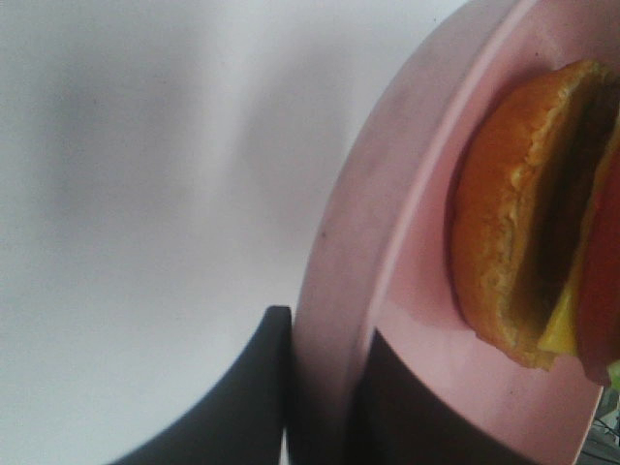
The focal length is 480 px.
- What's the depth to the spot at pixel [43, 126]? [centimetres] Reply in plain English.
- Along the camera's viewing axis, the spot at pixel [43, 126] is 15.9 cm out.
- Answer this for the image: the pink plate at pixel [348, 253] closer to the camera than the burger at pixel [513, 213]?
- yes
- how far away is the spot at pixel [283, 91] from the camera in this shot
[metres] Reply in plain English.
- The spot at pixel [283, 91] appears at a camera distance of 0.215 m.
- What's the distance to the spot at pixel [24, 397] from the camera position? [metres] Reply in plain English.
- Measured from the camera, the spot at pixel [24, 397] is 0.167 m away.
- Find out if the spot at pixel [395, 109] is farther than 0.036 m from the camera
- yes
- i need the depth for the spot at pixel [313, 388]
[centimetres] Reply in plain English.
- The distance from the camera to the spot at pixel [313, 388] is 8.6 cm.
